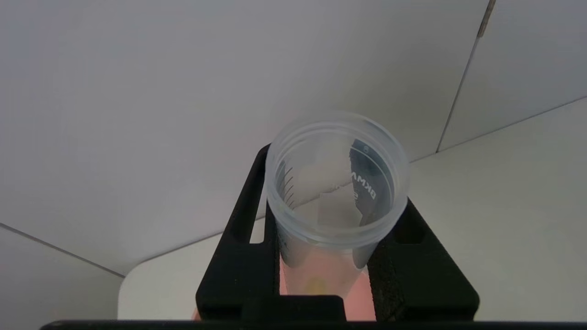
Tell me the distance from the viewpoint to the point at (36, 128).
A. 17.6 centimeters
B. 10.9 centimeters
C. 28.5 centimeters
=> A
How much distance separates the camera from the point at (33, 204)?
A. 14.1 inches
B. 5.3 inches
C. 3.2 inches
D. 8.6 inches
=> D
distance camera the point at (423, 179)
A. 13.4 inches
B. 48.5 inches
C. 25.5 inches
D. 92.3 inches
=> A
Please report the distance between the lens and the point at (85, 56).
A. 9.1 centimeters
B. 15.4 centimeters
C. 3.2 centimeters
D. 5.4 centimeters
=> B
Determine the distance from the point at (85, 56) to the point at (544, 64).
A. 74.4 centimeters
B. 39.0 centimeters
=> B
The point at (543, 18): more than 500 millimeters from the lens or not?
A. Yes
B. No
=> B
